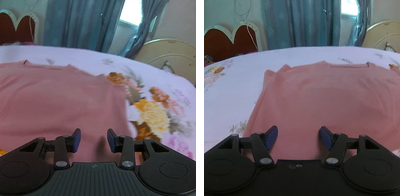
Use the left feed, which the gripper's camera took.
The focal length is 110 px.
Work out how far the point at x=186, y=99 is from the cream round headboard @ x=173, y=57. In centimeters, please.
~115.0cm.

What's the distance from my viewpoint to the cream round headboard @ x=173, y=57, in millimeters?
~1204mm.

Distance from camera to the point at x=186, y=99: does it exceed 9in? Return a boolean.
True

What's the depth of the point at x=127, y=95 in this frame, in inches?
~12.2in.

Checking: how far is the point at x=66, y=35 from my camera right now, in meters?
~1.153m.

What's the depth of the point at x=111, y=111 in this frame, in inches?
~9.3in.

